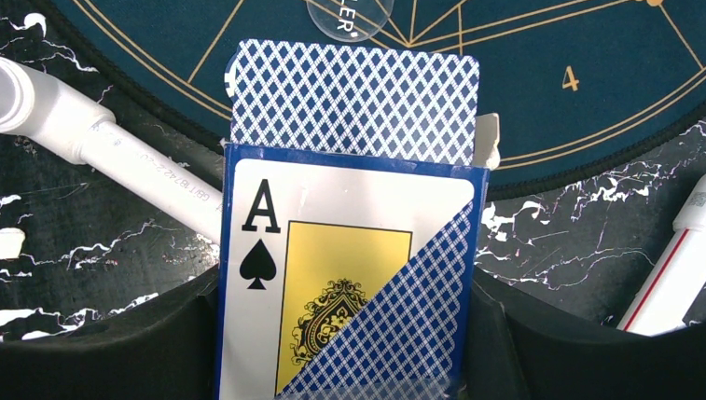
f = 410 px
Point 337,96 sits 0.101 metres from the camera.
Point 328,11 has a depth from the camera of 0.230 metres.
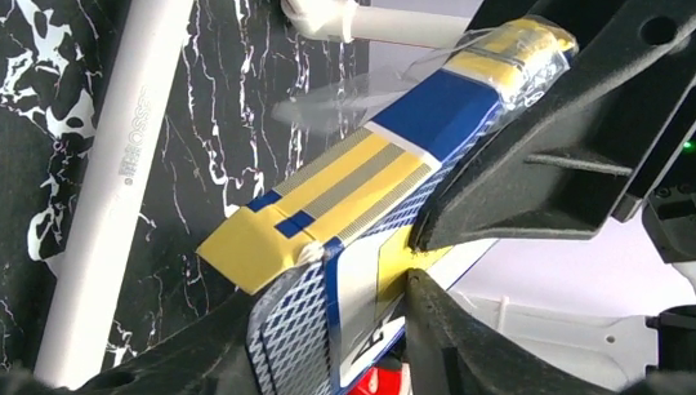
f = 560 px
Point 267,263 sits 0.115 metres from the camera.
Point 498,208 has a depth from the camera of 0.151 metres.
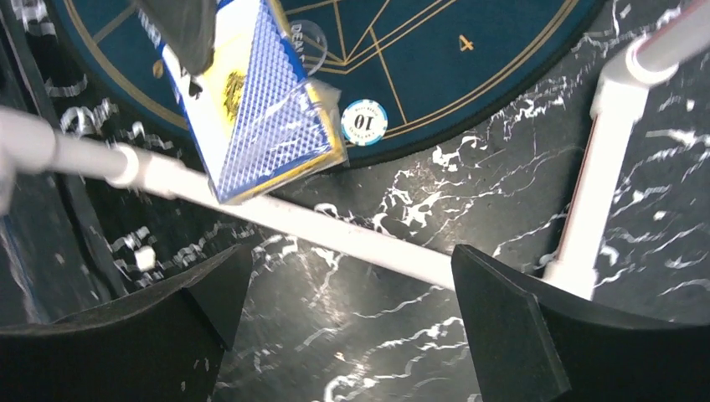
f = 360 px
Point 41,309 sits 0.351 metres from the camera.
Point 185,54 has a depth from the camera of 0.177 metres.
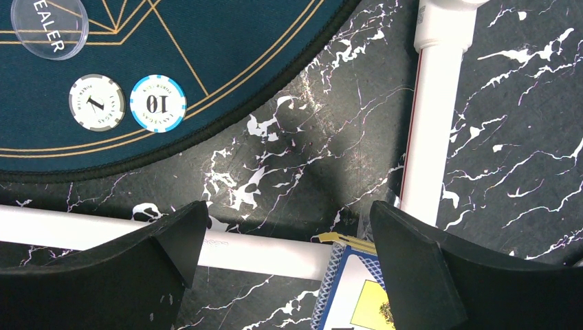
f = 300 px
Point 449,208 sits 0.223 metres from the camera.
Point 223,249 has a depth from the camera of 0.206 metres.
